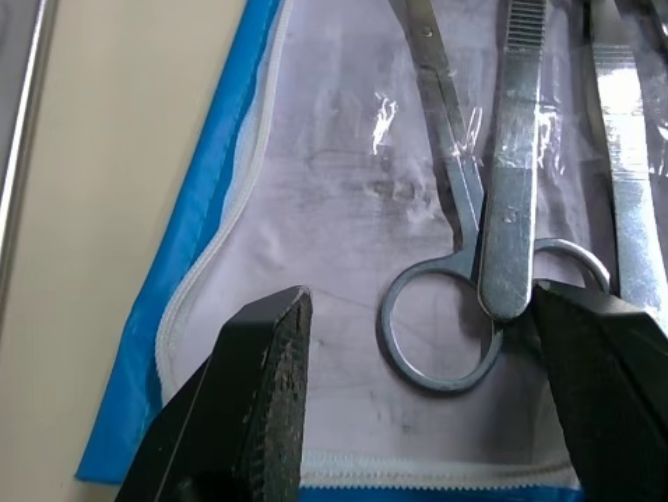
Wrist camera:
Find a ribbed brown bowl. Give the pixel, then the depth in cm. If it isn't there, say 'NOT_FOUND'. NOT_FOUND
how far away is pixel [383, 41] from the flat handle @ [509, 164]
If it isn't there, say 'NOT_FOUND'. Approx. 4.9 centimetres.
